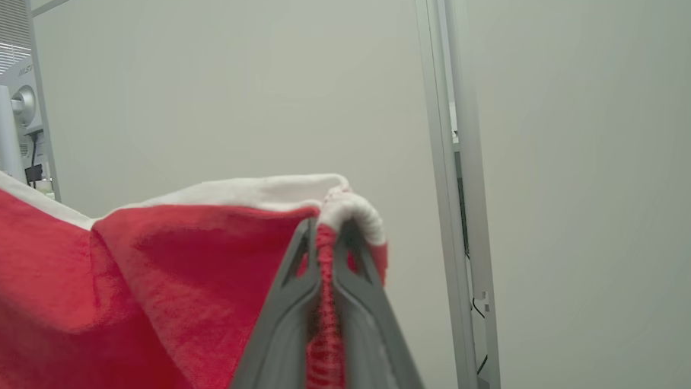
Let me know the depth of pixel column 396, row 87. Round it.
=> about 26 in
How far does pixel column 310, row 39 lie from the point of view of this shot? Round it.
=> about 27 in
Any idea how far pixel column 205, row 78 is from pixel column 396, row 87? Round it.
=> about 16 in
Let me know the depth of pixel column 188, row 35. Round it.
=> about 31 in
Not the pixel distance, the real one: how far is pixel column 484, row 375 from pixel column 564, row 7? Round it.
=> about 23 in
